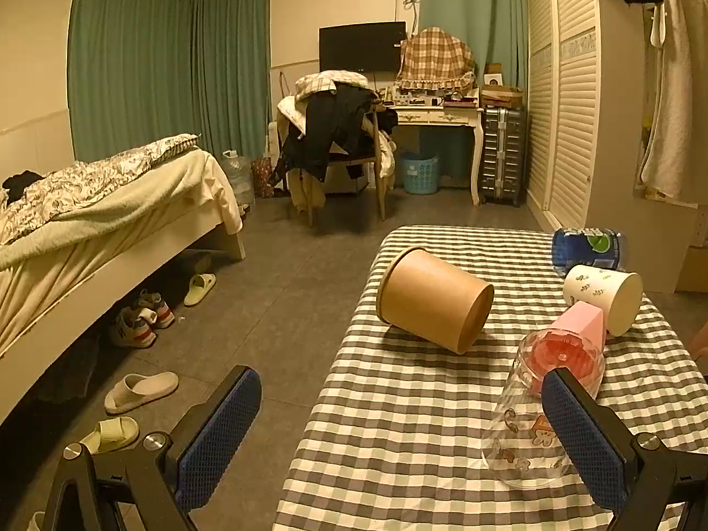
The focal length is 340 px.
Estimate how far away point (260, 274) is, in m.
1.49
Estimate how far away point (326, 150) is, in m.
1.55
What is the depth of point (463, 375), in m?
0.29
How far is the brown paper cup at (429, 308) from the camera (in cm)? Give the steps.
Real span ~ 7.2 cm
Opposite edges: (417, 336), (450, 263)
Span in pixels = sqrt((450 - 417)**2 + (336 - 263)**2) = 80 px
Depth = focal length * real span / span in pixels = 340 * 7.2 / 80 = 30.6 cm
